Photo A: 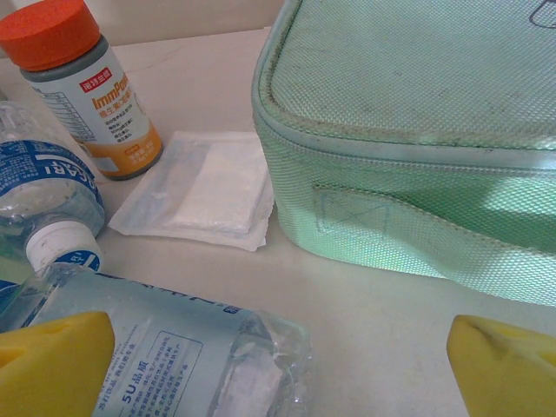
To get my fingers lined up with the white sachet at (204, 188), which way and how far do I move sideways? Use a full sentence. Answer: Relative to the jaws, the side-to-side position of the white sachet at (204, 188) is 2.0 inches left.
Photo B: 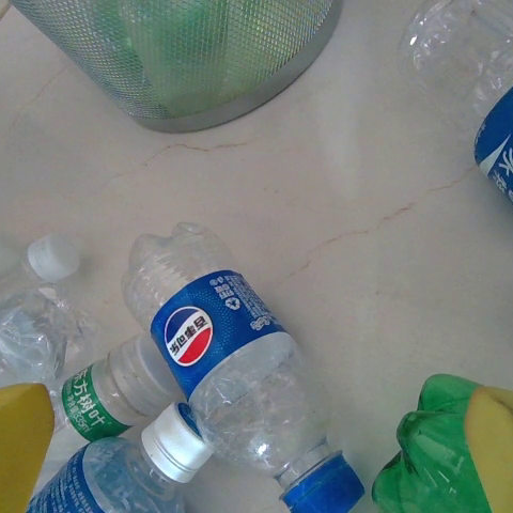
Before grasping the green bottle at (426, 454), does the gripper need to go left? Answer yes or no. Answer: no
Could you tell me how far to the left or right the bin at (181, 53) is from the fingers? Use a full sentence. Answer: Compared with the fingertips, the bin at (181, 53) sits off to the side by 1.9 inches left.
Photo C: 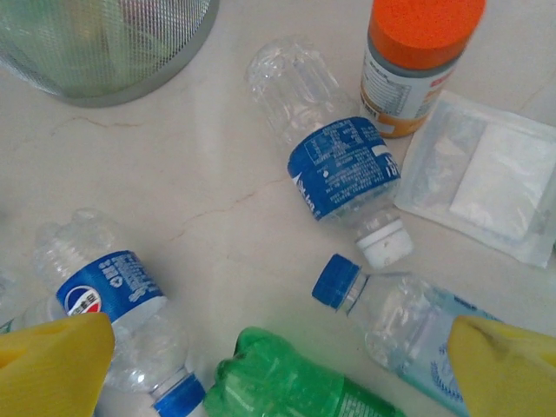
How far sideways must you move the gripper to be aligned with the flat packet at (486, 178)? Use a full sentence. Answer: For the fingers to line up with the flat packet at (486, 178), the hand should shift 5.7 inches right.
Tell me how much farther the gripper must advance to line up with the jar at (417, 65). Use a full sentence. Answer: Projected onto the approach axis, the distance from the fingertips to the jar at (417, 65) comes to 4.6 inches.
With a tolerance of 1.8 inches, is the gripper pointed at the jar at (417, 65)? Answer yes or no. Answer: no
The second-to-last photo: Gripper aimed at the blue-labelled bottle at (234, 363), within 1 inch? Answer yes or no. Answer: no
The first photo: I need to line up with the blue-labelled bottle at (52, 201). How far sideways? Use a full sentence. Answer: The lateral shift required before the jaws line up with the blue-labelled bottle at (52, 201) is 4.8 inches left.
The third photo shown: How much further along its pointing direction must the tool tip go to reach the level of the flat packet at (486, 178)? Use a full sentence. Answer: The flat packet at (486, 178) lies ahead of the gripper tips, along the gripper axis, by 6.1 inches.
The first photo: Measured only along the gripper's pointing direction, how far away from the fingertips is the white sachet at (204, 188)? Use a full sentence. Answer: Looking down the gripper's axis, the fingertips are behind the white sachet at (204, 188) by 5.5 inches.
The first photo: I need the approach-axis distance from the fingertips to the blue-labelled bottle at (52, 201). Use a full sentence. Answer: In the gripper's forward direction, the gap from the tips to the blue-labelled bottle at (52, 201) measures 3.7 inches.
